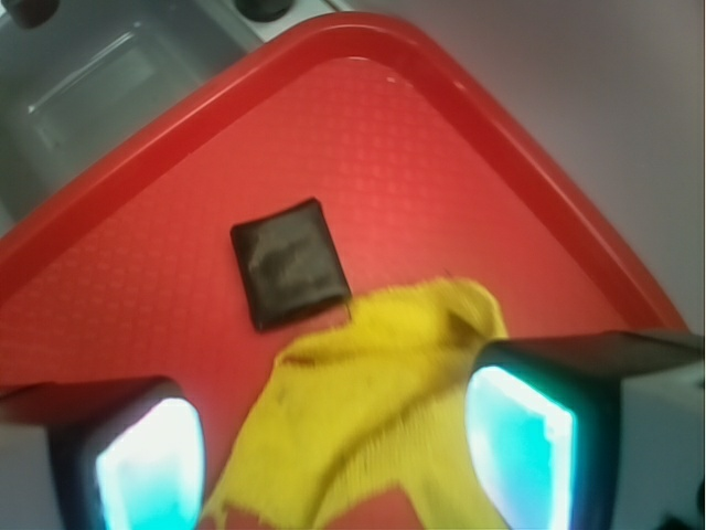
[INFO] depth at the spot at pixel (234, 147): 18.3 cm
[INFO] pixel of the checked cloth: no checked cloth in view
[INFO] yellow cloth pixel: (375, 407)
